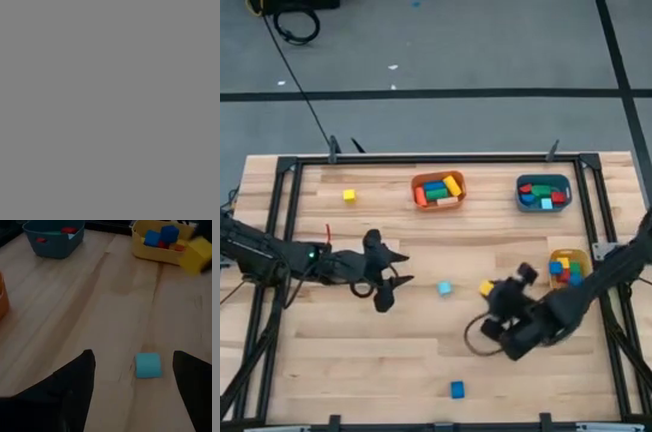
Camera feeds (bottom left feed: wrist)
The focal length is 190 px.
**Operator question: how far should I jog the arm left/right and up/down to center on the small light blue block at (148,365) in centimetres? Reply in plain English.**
2.5 centimeters to the right and 7.2 centimeters down should do it.

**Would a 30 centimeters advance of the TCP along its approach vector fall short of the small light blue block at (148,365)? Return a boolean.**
false

